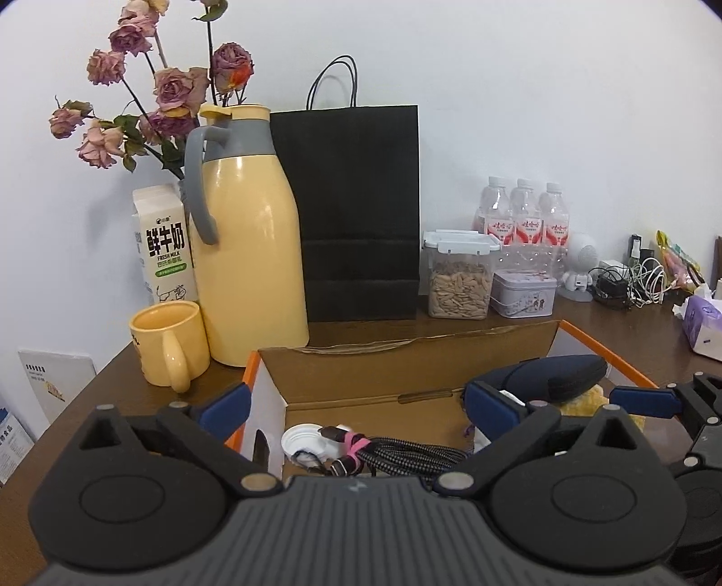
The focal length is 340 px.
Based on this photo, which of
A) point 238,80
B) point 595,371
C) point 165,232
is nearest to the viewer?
point 595,371

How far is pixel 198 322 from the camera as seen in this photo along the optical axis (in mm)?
370

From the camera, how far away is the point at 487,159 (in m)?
0.55

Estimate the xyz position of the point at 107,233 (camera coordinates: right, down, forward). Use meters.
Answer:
(-0.552, -0.148, 0.576)

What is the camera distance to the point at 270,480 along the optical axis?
0.197 ft

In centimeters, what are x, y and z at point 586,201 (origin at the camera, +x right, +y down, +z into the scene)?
(48.2, -21.2, 57.3)

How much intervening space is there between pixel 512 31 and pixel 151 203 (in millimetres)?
722

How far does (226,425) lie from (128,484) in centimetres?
6.5

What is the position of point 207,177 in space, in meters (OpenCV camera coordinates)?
(-0.169, -0.137, 0.330)

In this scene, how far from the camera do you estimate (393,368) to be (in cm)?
31.7

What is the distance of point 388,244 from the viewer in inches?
19.35

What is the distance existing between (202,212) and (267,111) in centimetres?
15.5

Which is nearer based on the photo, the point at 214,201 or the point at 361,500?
the point at 361,500

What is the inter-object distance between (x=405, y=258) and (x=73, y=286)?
788mm

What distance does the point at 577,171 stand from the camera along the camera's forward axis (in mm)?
552

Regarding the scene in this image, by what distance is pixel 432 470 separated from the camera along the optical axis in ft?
0.61

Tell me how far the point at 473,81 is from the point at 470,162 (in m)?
0.16

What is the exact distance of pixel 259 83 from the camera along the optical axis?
494 millimetres

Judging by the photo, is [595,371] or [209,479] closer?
[209,479]

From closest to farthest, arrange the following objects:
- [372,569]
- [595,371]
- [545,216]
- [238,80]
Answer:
1. [372,569]
2. [595,371]
3. [238,80]
4. [545,216]

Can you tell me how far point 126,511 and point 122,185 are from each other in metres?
0.73

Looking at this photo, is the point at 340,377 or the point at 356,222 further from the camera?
the point at 356,222

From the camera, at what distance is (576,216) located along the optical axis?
585mm
